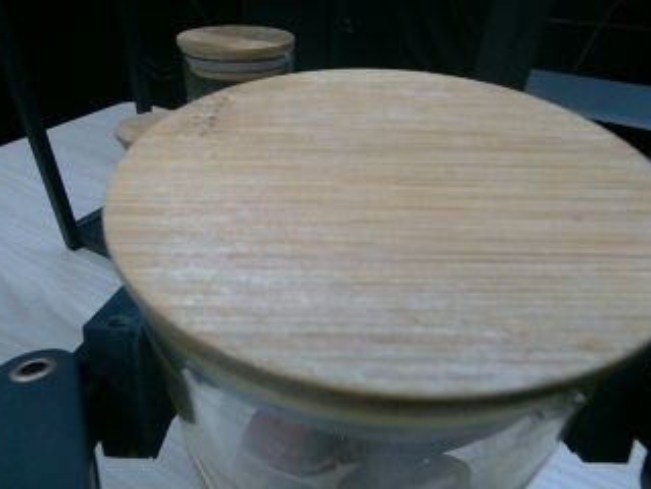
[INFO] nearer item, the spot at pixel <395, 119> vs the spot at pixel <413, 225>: The spot at pixel <413, 225>
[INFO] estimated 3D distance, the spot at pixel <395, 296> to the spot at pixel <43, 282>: 14.0 inches
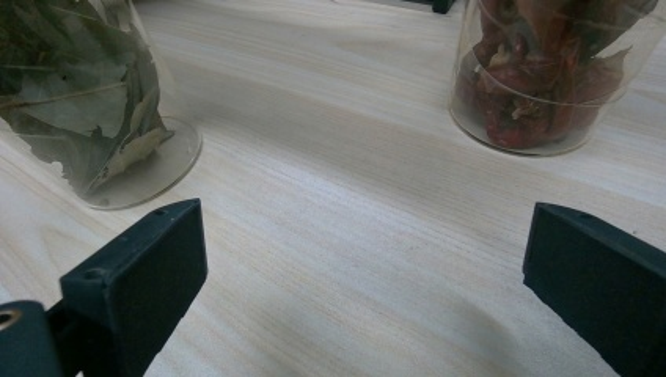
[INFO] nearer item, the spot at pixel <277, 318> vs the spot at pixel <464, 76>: The spot at pixel <277, 318>
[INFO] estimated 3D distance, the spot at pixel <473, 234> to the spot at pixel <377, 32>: 6.0 inches
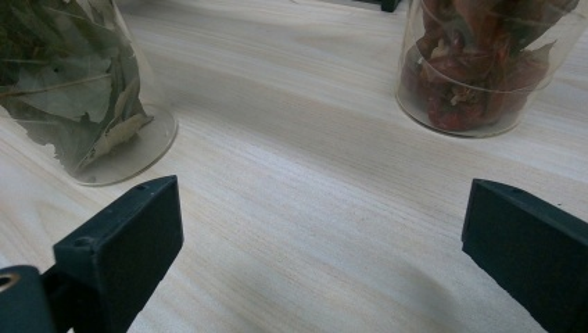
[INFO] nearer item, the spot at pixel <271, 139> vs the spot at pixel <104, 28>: The spot at pixel <104, 28>
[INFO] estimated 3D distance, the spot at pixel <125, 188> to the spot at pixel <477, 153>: 6.6 inches
